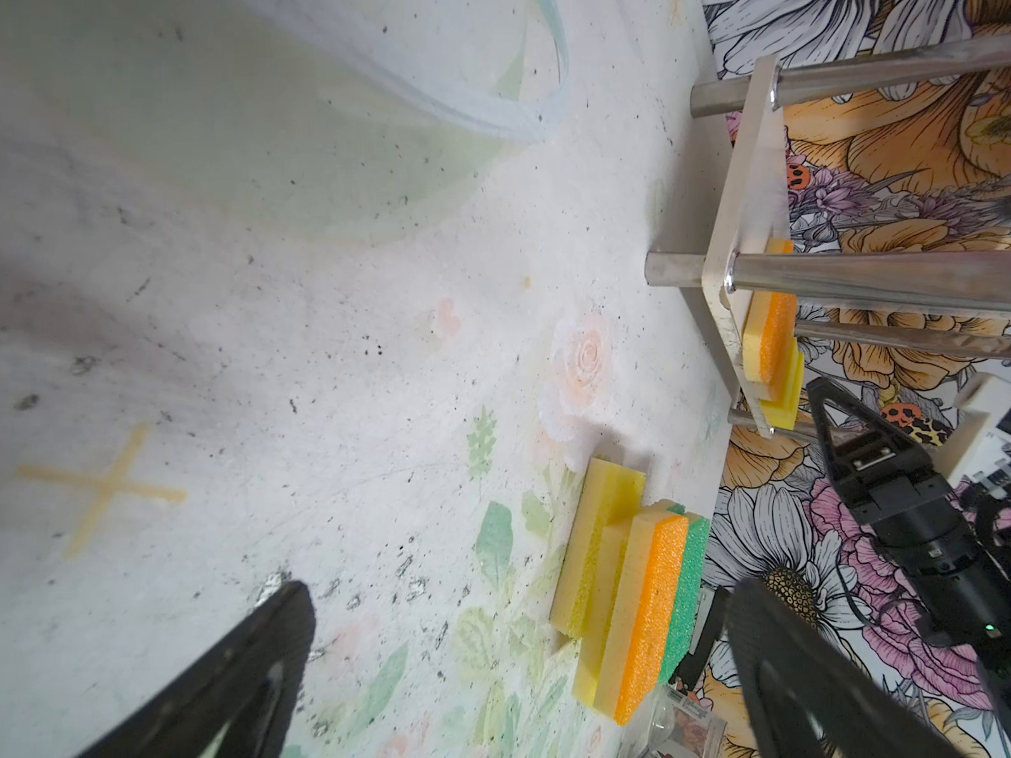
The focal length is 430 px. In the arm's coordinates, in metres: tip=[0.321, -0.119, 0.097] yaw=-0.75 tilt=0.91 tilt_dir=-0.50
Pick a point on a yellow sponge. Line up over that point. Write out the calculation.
Yellow sponge: pixel (612, 490)
Where the gripper would land: (323, 473)
Offset right in the image ≈ 0.191 m
Offset up in the image ≈ -0.089 m
Image right, in the arm's axes = (cos(yaw), sin(yaw)) = (cos(-0.75), sin(-0.75)) = (0.732, -0.682)
Image up, in the arm's axes = (-sin(yaw), cos(yaw)) = (0.682, 0.732)
Move = offset right × image right + offset up × image up = 0.191 × (0.732, -0.682) + (-0.089) × (0.682, 0.732) = (0.079, -0.195) m
New position = tip + move = (0.321, -0.119) + (0.079, -0.195) = (0.400, -0.314) m
Length of the move = √(0.079² + (-0.195)²) = 0.210 m
Lined up before the move (within 0.02 m)? 0.210 ≥ 0.02, so no
